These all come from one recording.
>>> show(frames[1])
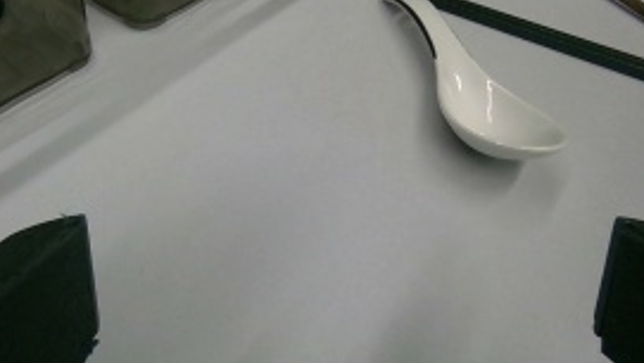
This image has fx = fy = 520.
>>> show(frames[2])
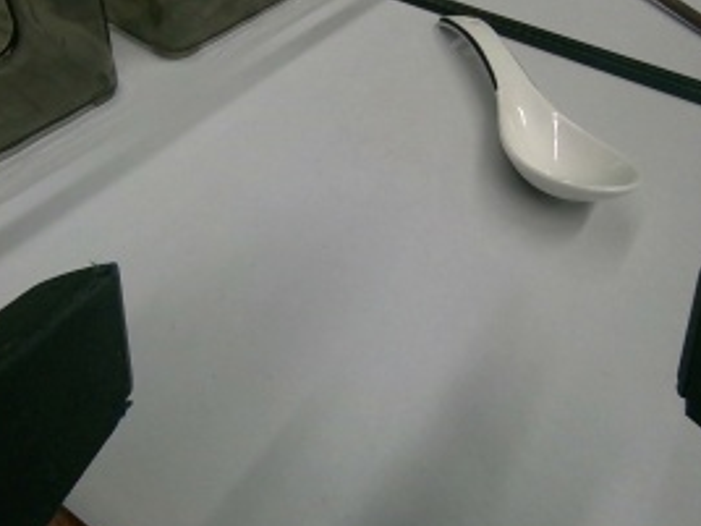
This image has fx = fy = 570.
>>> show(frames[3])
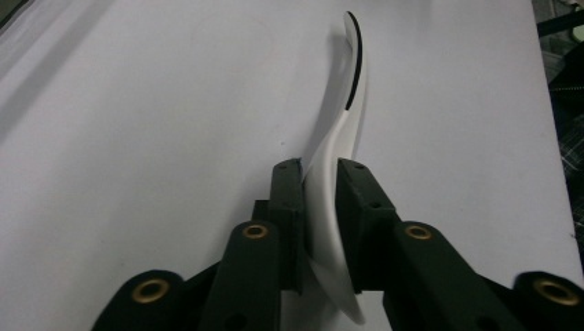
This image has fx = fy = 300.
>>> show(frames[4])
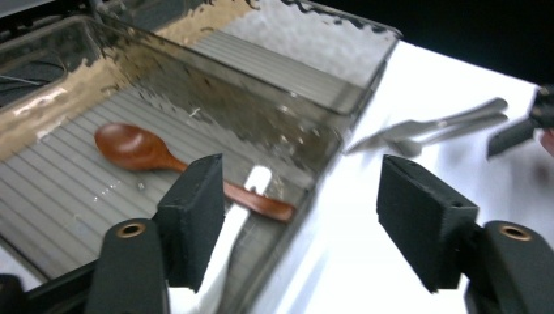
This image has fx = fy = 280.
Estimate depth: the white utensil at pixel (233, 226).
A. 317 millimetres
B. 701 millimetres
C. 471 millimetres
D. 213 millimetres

D

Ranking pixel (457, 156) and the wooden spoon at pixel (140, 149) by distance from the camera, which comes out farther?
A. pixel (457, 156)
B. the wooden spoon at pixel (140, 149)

A

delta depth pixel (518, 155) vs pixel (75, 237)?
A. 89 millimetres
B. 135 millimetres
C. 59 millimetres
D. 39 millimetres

A

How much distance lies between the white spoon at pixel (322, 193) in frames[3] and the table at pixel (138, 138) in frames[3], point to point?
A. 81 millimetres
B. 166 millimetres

A

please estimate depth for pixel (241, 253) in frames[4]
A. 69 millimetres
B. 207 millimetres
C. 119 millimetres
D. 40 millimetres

B

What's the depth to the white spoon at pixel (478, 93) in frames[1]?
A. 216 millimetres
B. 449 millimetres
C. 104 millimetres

A

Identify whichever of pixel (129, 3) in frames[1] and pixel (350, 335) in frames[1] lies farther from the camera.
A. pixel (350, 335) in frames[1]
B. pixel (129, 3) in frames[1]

B

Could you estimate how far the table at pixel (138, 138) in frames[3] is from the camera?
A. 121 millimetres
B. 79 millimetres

A

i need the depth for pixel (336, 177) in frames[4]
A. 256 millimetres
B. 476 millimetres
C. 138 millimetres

A

